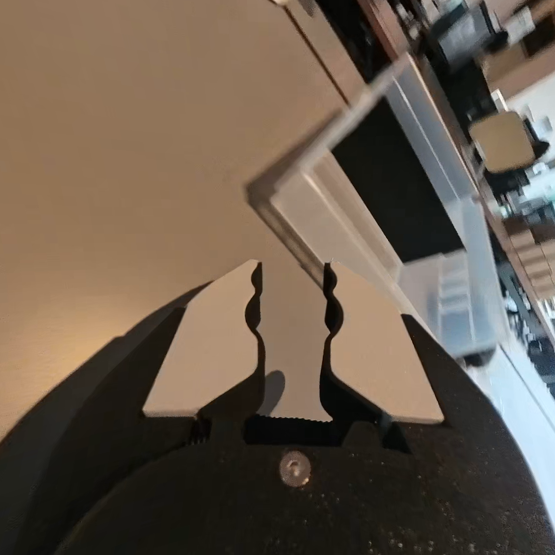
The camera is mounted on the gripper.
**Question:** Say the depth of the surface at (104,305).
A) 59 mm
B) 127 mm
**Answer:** B

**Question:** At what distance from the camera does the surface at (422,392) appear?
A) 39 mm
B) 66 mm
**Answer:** B

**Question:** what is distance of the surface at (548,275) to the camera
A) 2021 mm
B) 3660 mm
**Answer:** A

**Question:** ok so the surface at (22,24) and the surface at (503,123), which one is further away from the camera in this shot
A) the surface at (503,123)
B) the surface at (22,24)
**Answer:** A

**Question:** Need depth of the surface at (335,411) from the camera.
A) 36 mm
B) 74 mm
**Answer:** B

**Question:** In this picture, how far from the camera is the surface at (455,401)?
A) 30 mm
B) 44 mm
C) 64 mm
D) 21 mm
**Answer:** C

